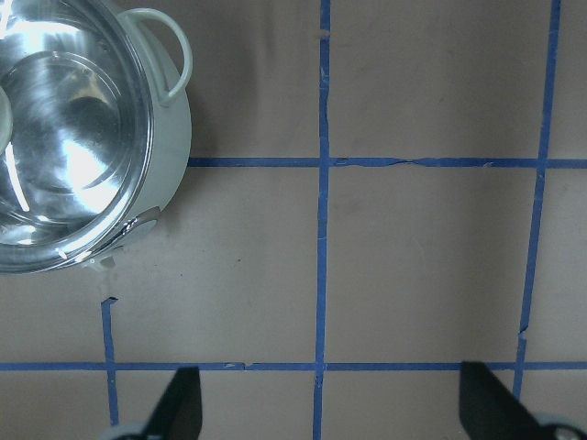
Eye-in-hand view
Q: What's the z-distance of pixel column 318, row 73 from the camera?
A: 17.5 inches
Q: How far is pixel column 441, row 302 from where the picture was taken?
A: 19.3 inches
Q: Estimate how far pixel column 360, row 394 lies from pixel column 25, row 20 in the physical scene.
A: 20.3 inches
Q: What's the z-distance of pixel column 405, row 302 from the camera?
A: 19.3 inches
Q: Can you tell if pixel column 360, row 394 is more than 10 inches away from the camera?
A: Yes
